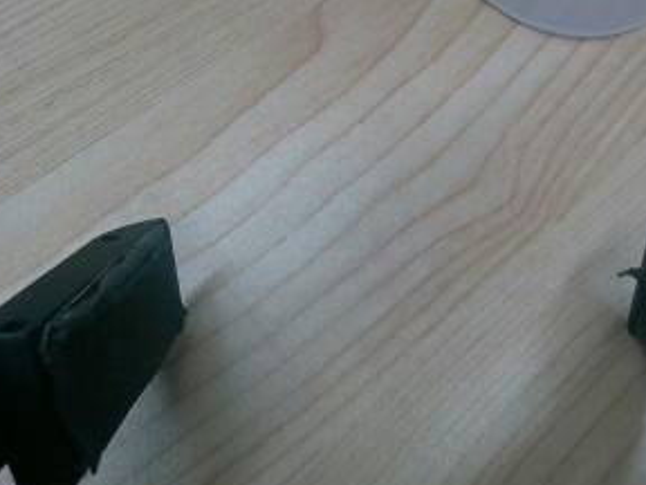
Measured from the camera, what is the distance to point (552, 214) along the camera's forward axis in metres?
0.102

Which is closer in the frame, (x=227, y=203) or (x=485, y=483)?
(x=485, y=483)

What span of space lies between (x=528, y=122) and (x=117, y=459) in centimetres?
11.1

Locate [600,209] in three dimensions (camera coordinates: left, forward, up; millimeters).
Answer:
(-61, 102, 7)

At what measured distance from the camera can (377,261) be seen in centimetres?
10.1

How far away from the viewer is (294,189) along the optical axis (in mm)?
110

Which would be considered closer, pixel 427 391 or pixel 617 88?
pixel 427 391

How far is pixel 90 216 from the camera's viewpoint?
11.1 centimetres

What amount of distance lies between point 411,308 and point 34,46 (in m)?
0.118

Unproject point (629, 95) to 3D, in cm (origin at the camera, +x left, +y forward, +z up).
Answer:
(-7.5, 11.3, 3.6)

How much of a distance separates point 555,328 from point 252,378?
6.0cm

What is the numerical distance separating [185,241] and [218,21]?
2.51 inches

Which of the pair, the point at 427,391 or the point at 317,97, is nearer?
the point at 427,391

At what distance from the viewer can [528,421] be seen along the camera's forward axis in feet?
0.282

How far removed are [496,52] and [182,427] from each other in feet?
0.368

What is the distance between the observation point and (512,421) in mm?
86

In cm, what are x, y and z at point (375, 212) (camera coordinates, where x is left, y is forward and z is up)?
(-1.2, 10.6, 0.7)

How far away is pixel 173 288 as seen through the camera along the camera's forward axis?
0.088 metres

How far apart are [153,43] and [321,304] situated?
8.4 centimetres

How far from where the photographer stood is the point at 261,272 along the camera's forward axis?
0.102 metres

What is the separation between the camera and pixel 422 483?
0.084 metres
